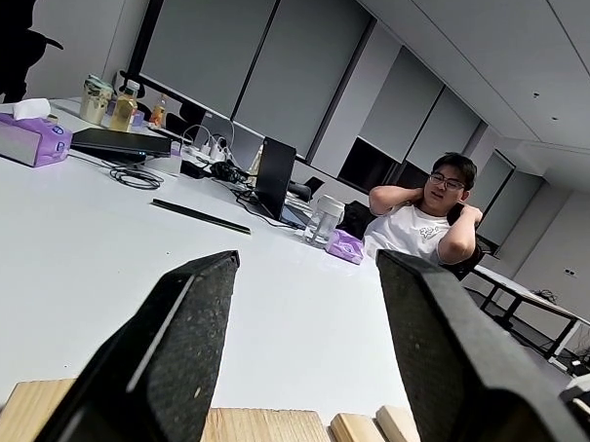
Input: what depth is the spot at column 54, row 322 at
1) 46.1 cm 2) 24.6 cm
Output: 2
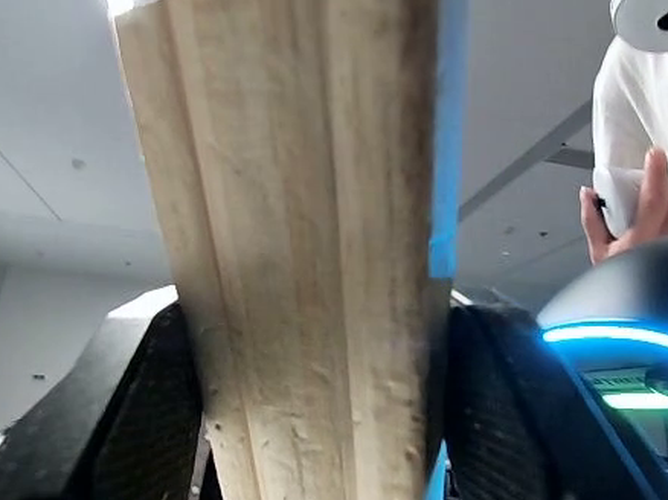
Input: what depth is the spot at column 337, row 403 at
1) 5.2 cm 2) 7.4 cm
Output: 2
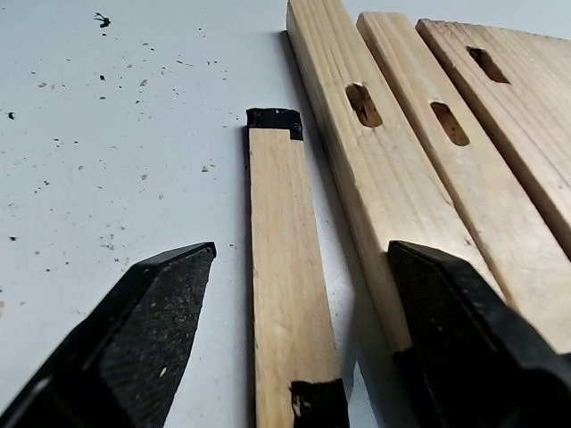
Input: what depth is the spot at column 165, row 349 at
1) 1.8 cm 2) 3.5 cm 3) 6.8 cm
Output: 3
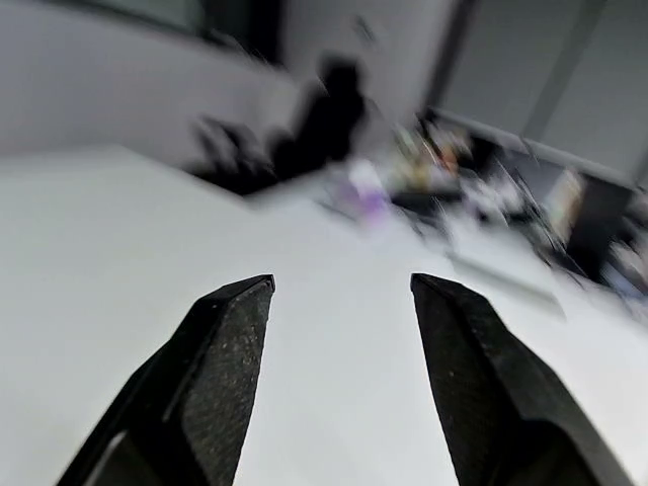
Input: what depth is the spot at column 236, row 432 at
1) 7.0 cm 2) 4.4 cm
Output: 1
